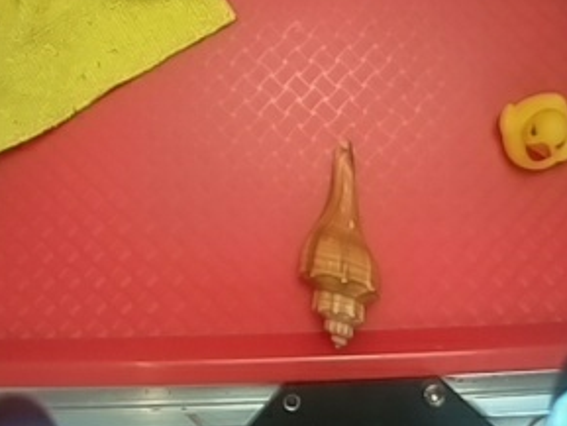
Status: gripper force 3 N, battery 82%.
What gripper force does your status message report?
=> 3 N
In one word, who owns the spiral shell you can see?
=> Unknown
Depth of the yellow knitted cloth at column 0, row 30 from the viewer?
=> around 30.9 cm
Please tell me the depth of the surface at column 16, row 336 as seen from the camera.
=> around 30.5 cm
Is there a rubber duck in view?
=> Yes, there's a yellow rubber duck in view.
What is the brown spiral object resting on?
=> A red tray-like surface
